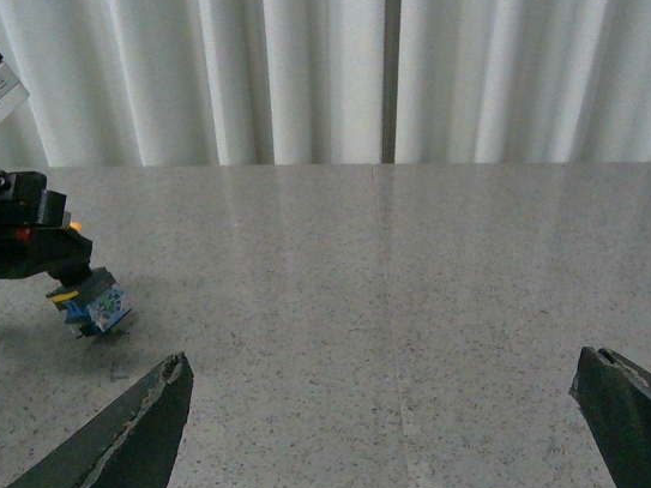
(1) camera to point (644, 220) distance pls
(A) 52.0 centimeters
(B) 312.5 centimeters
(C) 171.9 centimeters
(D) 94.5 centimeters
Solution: (A) 52.0 centimeters
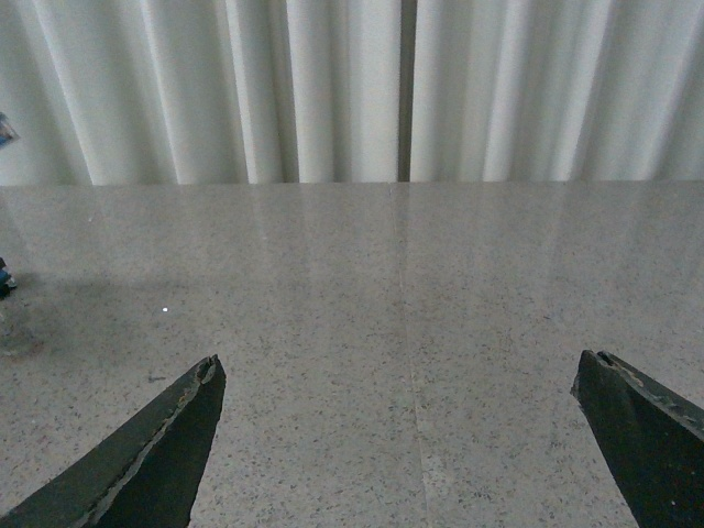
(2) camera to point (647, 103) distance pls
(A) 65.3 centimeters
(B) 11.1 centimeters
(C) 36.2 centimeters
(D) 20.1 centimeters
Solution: (A) 65.3 centimeters
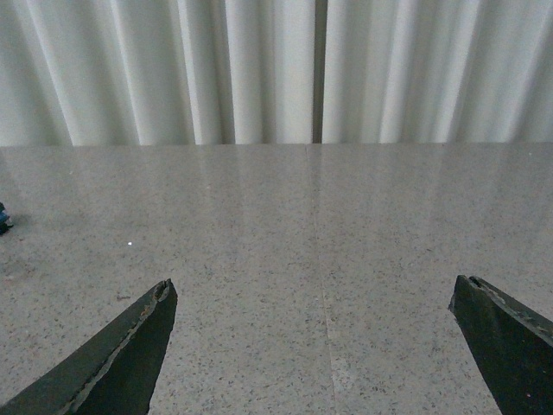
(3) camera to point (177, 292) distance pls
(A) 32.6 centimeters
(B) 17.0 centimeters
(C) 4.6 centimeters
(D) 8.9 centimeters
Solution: (A) 32.6 centimeters
